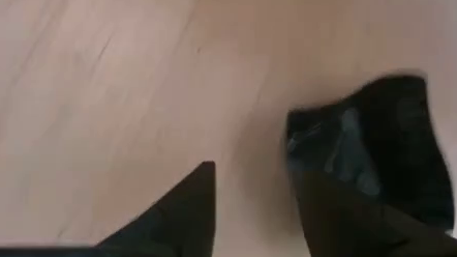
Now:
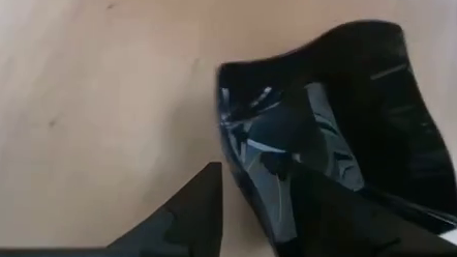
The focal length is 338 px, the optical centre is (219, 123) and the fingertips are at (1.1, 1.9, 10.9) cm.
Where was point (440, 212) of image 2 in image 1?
[436, 214]
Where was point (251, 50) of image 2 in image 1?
[305, 90]
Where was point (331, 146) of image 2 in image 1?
[361, 170]
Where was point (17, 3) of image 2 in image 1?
[136, 45]
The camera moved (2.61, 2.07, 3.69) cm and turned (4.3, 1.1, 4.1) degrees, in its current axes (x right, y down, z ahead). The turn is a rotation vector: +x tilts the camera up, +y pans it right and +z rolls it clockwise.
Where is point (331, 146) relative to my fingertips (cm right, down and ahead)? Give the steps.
Match in image 1: (361, 170)
Lens distortion: small
With the camera's turn undone = (361, 170) rotated by (-4.3, -1.1, -4.1) degrees = (359, 186)
Disparity in y = 186 - 146 = 40 px
Pixels from centre = 186 - 123 = 63 px
Depth = (focal length * move down - pixels from centre * move ahead) / disparity = (338 * 2.07 - 63 * 3.69) / 40 = (699.66 - 232.47) / 40 = 467.19 / 40 = 11.7 cm
Right of the camera = (x - centre x) * depth / focal length = (331 - 219) * 11.7 / 338 = 3.9 cm
Down from the camera = (y - centre y) * depth / focal length = (146 - 123) * 11.7 / 338 = 0.8 cm
Offset = (right, down, depth) - fingertips = (3.9, 0.8, 11.7) - (1.1, 1.9, 10.9) = (2.8, -1.1, 0.8) cm
Between the fingers? maybe
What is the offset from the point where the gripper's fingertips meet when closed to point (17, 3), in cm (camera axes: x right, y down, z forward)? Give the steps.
Match in image 1: (136, 45)
Lens distortion: small
With the camera's turn undone = (136, 45) rotated by (-4.3, -1.1, -4.1) degrees = (126, 77)
Disparity in x = 126 - 17 = 109 px
Pixels from centre = 126 - 219 = -93 px
Depth = (focal length * move right - pixels from centre * move ahead) / disparity = (338 * 2.61 - (-93) * 3.69) / 109 = (882.18 - (-343.17)) / 109 = 1225.35 / 109 = 11.2 cm
Right of the camera = (x - centre x) * depth / focal length = (17 - 219) * 11.2 / 338 = -6.7 cm
Down from the camera = (y - centre y) * depth / focal length = (3 - 123) * 11.2 / 338 = -4.0 cm
Offset = (right, down, depth) - fingertips = (-6.7, -4.0, 11.2) - (1.1, 1.9, 10.9) = (-7.8, -5.9, 0.3) cm
Between the fingers? no
